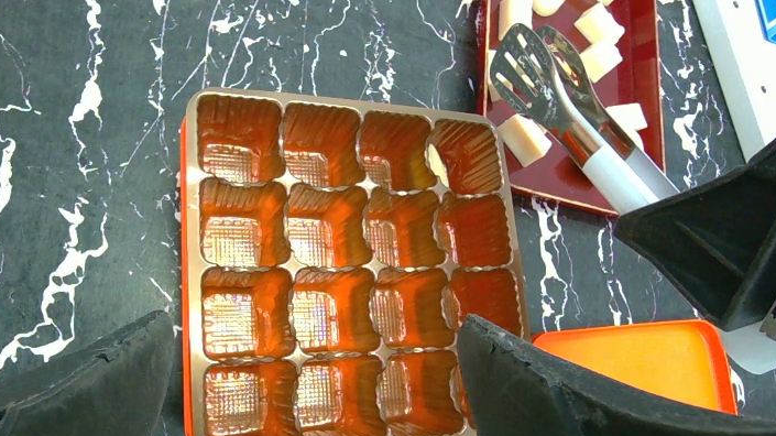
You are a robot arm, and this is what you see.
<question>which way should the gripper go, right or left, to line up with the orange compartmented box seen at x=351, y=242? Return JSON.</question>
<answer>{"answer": "right"}</answer>
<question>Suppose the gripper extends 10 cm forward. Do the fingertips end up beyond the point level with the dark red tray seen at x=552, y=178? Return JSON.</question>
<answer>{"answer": false}</answer>
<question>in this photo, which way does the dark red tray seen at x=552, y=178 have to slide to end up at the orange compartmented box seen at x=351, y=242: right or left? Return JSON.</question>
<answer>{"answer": "left"}</answer>
